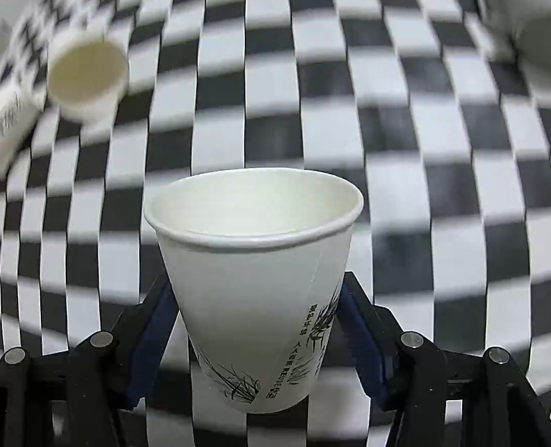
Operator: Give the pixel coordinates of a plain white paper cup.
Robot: (86, 75)
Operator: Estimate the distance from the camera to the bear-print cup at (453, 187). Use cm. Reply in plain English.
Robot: I'd need a view that shows the bear-print cup, and this one doesn't.
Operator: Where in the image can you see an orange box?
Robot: I don't see any orange box in this image.
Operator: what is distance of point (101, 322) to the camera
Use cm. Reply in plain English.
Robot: Maybe 17.0 cm.
